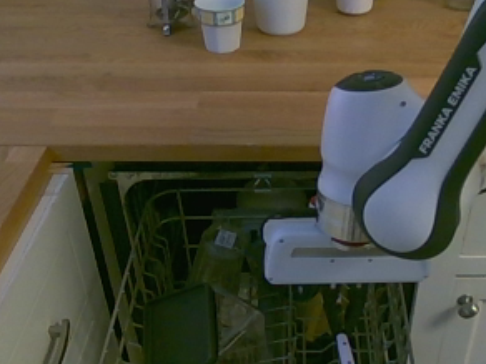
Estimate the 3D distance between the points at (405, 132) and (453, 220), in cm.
12.8
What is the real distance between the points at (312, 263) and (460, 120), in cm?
29.3
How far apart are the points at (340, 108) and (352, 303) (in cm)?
26.7
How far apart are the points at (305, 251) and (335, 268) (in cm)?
4.3
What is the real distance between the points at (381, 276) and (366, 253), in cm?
3.8
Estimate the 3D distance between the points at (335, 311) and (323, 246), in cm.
10.4
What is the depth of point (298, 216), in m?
0.752
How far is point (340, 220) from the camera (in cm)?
71.7
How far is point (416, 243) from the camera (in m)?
0.585
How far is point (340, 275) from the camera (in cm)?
78.3
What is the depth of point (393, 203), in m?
0.578
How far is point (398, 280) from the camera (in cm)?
79.3
